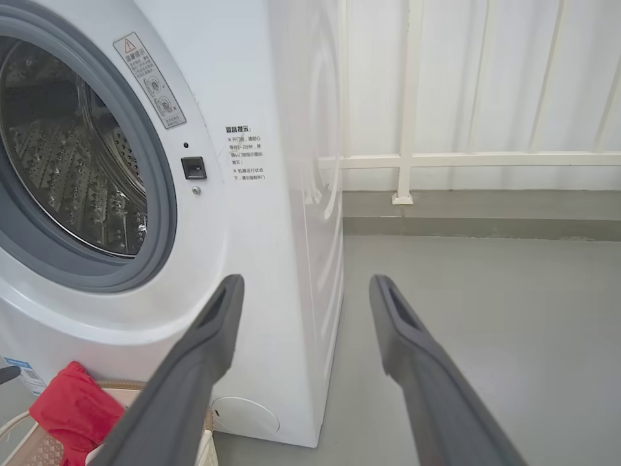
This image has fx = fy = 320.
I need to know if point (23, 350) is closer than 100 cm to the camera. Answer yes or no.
yes
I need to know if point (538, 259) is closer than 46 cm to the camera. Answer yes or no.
no
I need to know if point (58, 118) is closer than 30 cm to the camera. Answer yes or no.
no
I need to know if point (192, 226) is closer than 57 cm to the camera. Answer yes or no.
yes
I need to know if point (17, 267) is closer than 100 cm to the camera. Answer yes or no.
yes
